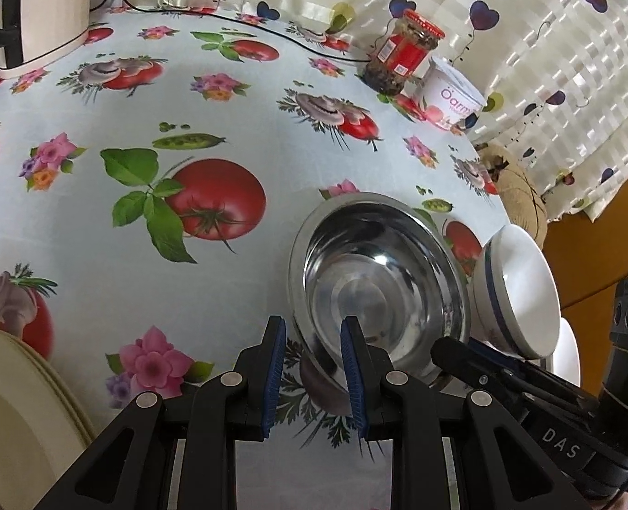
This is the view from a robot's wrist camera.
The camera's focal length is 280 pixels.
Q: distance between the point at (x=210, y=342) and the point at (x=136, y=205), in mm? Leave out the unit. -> 97
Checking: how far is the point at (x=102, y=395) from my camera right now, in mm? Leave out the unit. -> 100
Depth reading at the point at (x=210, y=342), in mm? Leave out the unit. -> 138
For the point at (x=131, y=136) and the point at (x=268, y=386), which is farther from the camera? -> point at (x=131, y=136)
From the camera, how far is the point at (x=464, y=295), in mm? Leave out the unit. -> 169
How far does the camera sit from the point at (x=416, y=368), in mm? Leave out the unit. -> 155
